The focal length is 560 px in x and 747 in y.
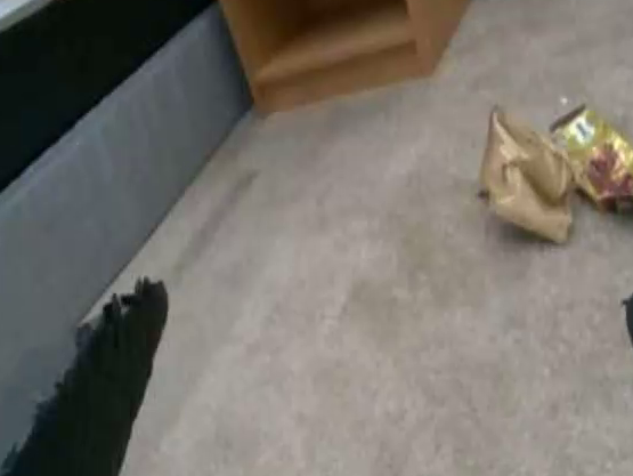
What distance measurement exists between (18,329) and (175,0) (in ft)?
1.98

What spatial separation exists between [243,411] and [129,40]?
0.69 metres

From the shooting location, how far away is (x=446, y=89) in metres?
0.96

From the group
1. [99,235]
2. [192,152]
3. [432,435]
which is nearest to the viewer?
[432,435]

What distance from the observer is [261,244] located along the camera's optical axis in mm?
850

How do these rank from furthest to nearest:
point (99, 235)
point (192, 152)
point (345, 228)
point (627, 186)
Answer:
point (192, 152)
point (99, 235)
point (345, 228)
point (627, 186)

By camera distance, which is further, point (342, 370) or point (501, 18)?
point (501, 18)

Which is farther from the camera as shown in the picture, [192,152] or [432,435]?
[192,152]

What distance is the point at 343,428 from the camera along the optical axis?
525mm

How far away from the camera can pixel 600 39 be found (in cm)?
85.1

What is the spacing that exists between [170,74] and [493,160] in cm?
69.3

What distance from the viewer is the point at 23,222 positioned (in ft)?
2.80

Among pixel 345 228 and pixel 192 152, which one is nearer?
pixel 345 228

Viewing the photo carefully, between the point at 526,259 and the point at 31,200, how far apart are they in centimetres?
71.3

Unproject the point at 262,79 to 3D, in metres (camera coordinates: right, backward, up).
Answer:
(-0.112, -1.217, 0.250)

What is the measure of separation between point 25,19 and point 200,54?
351 millimetres

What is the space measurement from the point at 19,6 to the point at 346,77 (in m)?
0.56

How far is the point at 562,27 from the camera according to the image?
3.075ft

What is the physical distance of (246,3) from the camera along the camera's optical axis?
1.22 meters

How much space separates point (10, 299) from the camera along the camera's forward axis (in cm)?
83.1

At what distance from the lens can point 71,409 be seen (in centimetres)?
9.0

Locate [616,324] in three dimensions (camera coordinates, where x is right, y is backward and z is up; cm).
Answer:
(26.6, -47.1, -5.7)

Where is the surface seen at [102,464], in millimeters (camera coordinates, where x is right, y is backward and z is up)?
(-37, -97, -30)
